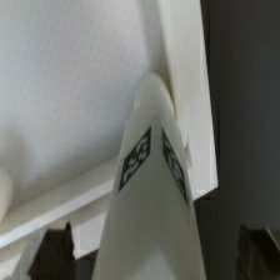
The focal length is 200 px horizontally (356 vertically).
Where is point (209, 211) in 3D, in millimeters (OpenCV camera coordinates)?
(77, 48, 226)

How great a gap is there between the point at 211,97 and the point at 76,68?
13.0cm

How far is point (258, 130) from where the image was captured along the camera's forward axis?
206 mm

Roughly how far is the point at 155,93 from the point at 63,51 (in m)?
0.087

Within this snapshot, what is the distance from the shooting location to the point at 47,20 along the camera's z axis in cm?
17.0

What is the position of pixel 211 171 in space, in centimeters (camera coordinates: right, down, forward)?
(6.4, 1.7, 18.1)

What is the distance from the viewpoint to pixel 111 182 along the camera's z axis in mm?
180

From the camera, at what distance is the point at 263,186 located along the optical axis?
0.727 ft

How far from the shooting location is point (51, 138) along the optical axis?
0.195 m

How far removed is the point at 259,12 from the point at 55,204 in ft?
0.697

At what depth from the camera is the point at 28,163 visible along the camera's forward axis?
199mm

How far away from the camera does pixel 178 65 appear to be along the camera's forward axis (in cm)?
15.8

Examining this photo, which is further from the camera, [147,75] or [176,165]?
[147,75]

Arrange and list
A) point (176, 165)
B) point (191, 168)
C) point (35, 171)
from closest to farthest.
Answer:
point (176, 165)
point (191, 168)
point (35, 171)

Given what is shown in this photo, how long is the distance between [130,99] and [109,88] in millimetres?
21

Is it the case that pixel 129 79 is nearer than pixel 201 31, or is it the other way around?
pixel 201 31

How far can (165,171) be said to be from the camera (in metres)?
0.087

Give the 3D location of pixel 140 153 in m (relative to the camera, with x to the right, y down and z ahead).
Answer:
(-0.001, 0.005, 0.103)

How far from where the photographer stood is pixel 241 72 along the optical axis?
191mm

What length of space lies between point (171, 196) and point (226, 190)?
0.164 meters

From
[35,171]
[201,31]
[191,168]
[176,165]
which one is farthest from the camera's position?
[35,171]

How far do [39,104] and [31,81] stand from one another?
0.042 feet

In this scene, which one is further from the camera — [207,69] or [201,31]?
[207,69]
